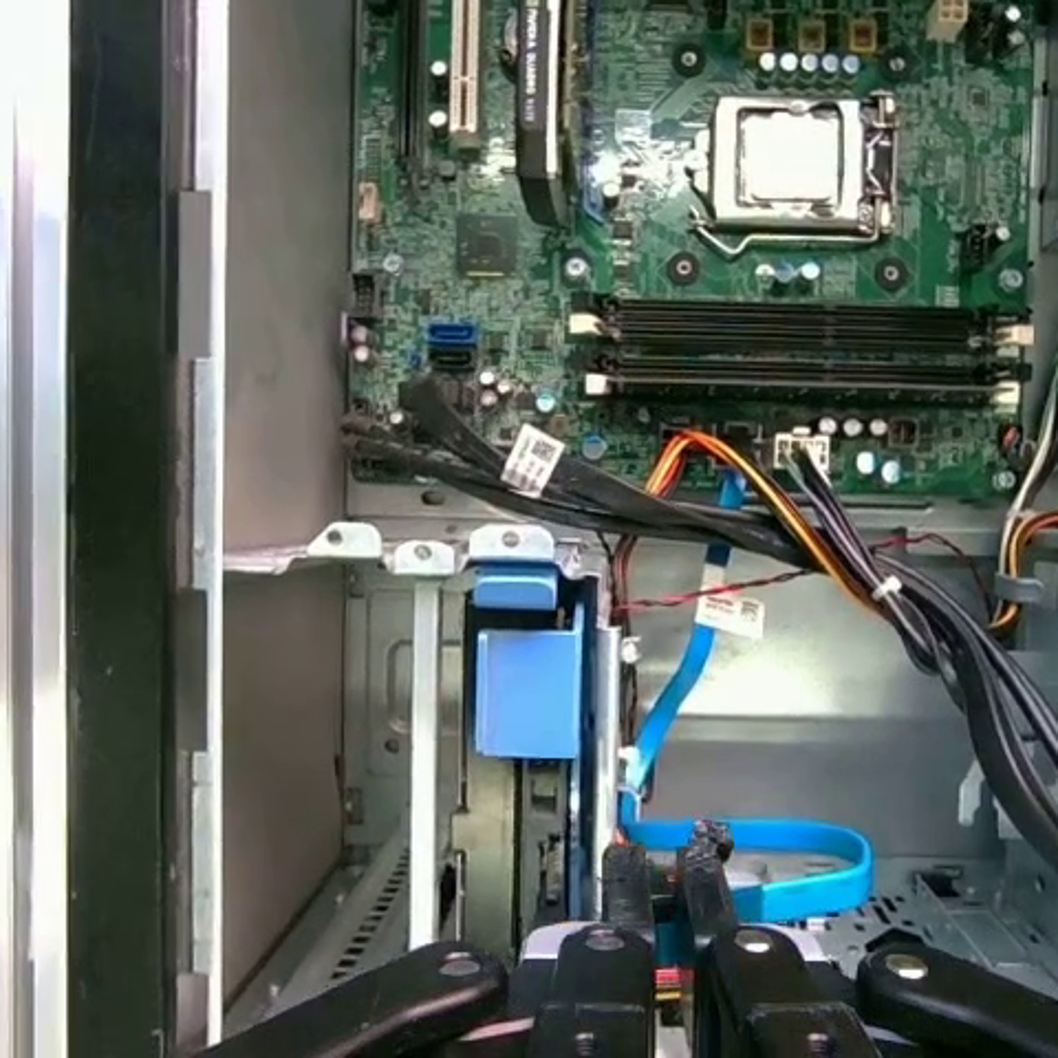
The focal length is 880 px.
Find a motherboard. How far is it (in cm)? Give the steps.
Location: (646, 219)
Endpoints: (353, 237), (1027, 252)
Apparent size = sqrt((1027 - 353)**2 + (252 - 237)**2) = 674 px
Actual size ~ 24.3 cm
Depth = focal length * actual size / apparent size = 880 * 24.3 / 674 = 31.7 cm
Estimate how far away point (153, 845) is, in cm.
16.4
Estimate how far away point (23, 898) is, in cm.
34.7
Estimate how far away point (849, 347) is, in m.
0.308
